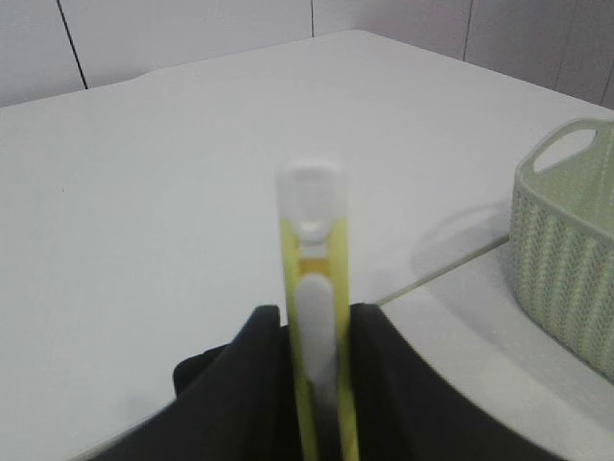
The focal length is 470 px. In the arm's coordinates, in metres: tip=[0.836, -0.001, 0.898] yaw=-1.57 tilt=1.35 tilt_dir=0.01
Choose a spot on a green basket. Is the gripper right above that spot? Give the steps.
Green basket: pixel (547, 282)
Going straight down, the gripper lands at: (317, 354)
Error right in the image ≈ 0.127 m
Error up in the image ≈ 0.119 m
Image right, in the arm's axes = (cos(yaw), sin(yaw)) = (cos(-1.57), sin(-1.57)) = (0.001, -1.000)
Image up, in the arm's axes = (-sin(yaw), cos(yaw)) = (1.000, 0.001)
Move = error right × image right + error up × image up = 0.127 × (0.001, -1.000) + 0.119 × (1.000, 0.001) = (0.119, -0.127) m
Target = tip + move = (0.836, -0.001) + (0.119, -0.127) = (0.955, -0.128) m
Distance to move = √(0.119² + (-0.127)²) = 0.174 m
Lined up (within 0.02 m)? 0.174 ≥ 0.02, so no
